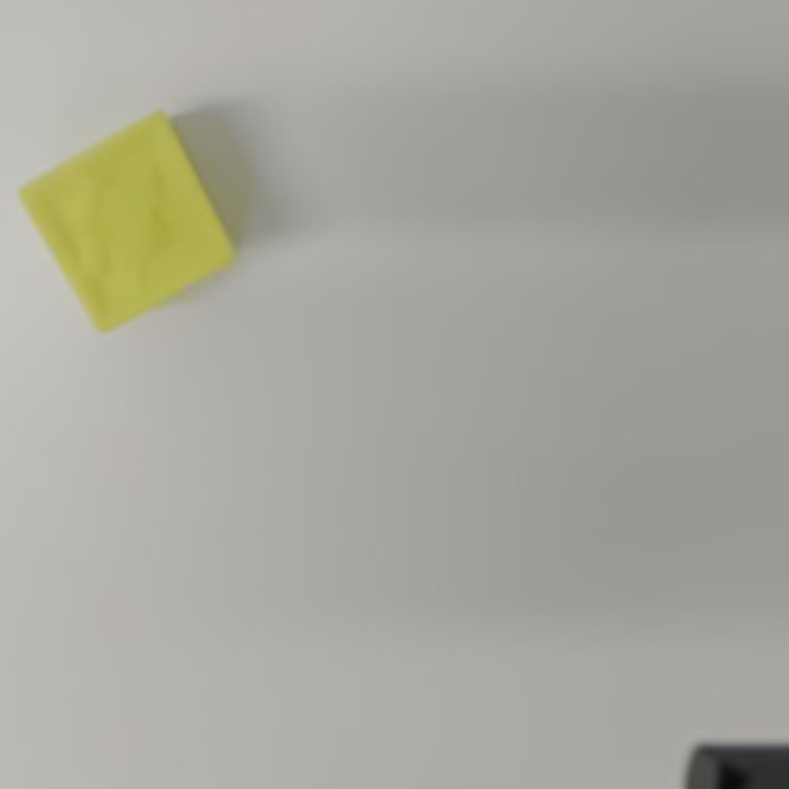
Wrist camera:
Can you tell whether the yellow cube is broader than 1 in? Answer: yes
